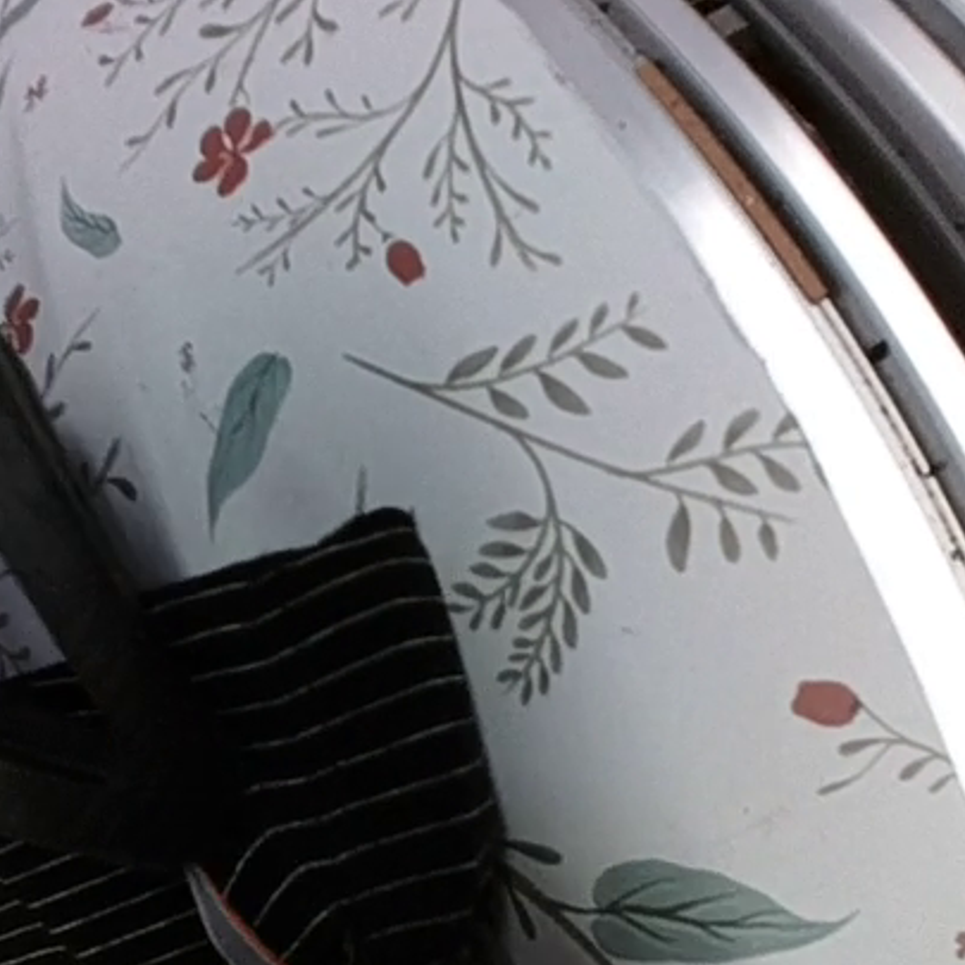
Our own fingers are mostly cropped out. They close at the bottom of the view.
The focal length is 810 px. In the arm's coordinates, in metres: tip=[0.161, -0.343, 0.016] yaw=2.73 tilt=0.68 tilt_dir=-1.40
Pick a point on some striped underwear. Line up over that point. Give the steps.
Striped underwear: at (341, 701)
Spot straight below the gripper: (408, 957)
Error right in the picture ≈ -0.013 m
Error up in the picture ≈ 0.032 m
Picture right, in the arm's axes = (cos(yaw), sin(yaw)) = (cos(2.73), sin(2.73)) = (-0.916, 0.400)
Picture up, in the arm's axes = (-sin(yaw), cos(yaw)) = (-0.400, -0.916)
Move = error right × picture right + error up × picture up = -0.013 × (-0.916, 0.400) + 0.032 × (-0.400, -0.916) = (-0.001, -0.035) m
Goal = tip + move = (0.161, -0.343) + (-0.001, -0.035) = (0.160, -0.378) m
Length of the move = √((-0.001)² + (-0.035)²) = 0.035 m
Lined up before the move (within 0.02 m)? 0.035 ≥ 0.02, so no
